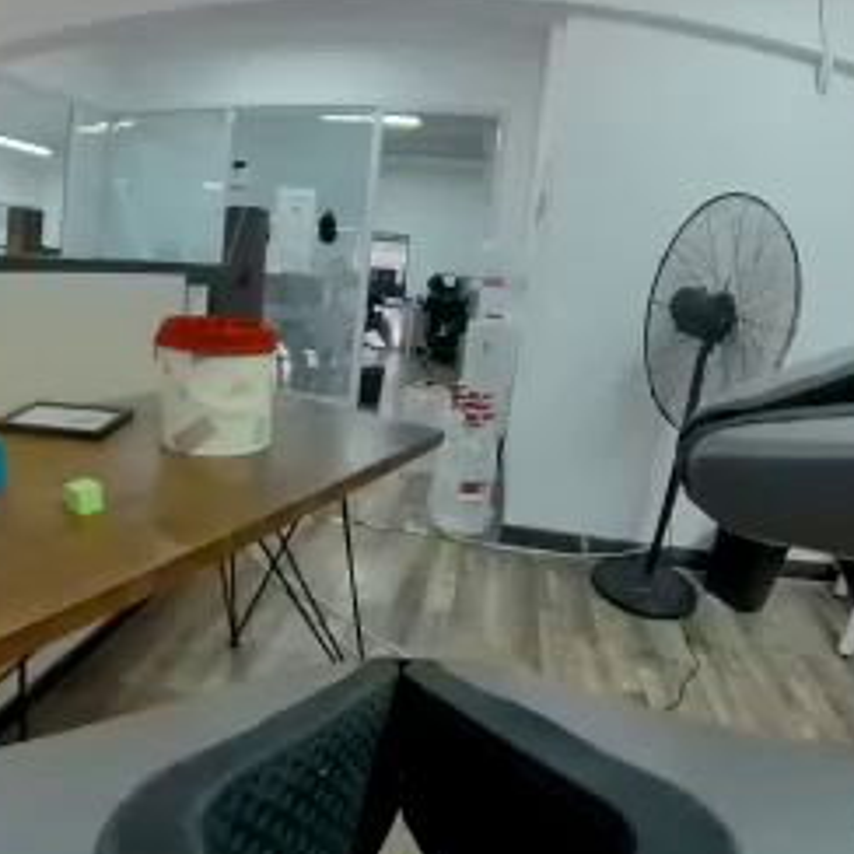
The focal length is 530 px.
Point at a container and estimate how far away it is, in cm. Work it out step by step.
Location: (215, 369)
Edge pixels: (162, 385), (274, 385)
Size in pixels = 274 - 162 = 112 px
True size ≈ 17.0 cm
Depth = focal length · true size / size in pixels = 530 · 17.0 / 112 = 80.4 cm
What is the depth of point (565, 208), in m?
1.854
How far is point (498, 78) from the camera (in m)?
3.458
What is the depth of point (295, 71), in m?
3.631
